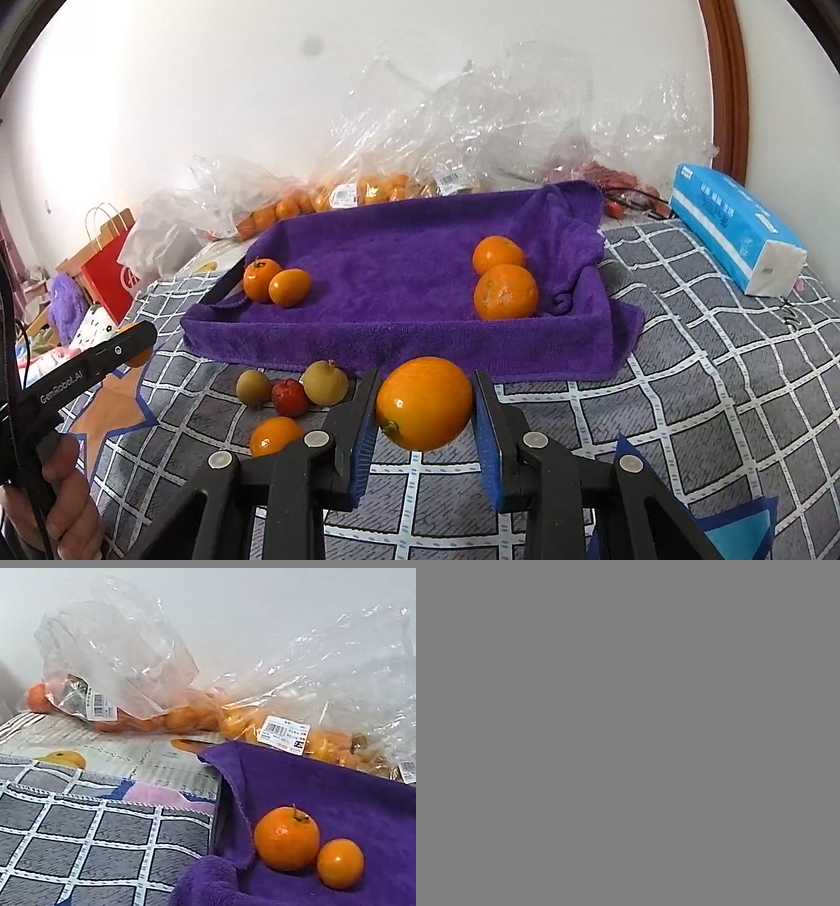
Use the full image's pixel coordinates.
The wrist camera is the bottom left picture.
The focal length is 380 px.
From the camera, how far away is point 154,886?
0.649 feet

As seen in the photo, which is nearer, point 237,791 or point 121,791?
point 237,791

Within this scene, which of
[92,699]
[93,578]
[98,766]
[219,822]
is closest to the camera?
[219,822]

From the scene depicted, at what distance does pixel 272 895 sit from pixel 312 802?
14.2 centimetres

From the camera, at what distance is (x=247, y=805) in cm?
30.4

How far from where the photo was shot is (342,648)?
43.2cm

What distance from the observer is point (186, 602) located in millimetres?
501

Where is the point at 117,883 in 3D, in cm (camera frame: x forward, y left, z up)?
(19.8, 5.3, -8.0)

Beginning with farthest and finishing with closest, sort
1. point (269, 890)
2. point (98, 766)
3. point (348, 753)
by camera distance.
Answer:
point (348, 753) → point (98, 766) → point (269, 890)

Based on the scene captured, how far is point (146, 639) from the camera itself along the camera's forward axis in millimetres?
329

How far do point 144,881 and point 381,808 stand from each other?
25.2 centimetres

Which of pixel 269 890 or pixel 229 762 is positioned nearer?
pixel 269 890

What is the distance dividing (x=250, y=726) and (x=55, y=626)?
0.834 feet

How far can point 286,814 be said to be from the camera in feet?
0.77

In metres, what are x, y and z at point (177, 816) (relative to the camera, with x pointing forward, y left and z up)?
(0.275, 0.023, -0.058)

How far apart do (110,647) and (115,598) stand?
2.00 inches

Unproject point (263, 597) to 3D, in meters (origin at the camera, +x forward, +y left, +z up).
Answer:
(0.488, -0.069, 0.193)

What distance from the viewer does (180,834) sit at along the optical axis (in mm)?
252

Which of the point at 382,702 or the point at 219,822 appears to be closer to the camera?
the point at 219,822

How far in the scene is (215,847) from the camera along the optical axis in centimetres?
21.3

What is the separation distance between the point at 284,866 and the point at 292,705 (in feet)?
0.85

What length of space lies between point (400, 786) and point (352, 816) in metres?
0.07

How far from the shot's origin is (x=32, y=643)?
0.54 meters
